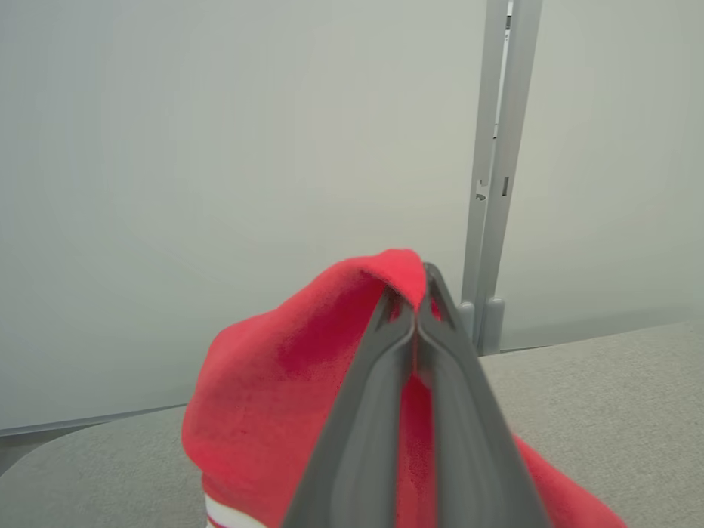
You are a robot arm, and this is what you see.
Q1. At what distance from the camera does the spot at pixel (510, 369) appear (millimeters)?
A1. The spot at pixel (510, 369) has a depth from the camera of 444 millimeters.

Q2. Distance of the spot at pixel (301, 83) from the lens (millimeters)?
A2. The camera's distance to the spot at pixel (301, 83) comes out to 497 millimeters.

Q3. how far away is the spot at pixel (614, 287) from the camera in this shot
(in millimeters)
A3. The depth of the spot at pixel (614, 287) is 739 millimeters.

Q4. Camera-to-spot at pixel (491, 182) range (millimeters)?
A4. In camera coordinates, the spot at pixel (491, 182) has a depth of 592 millimeters.

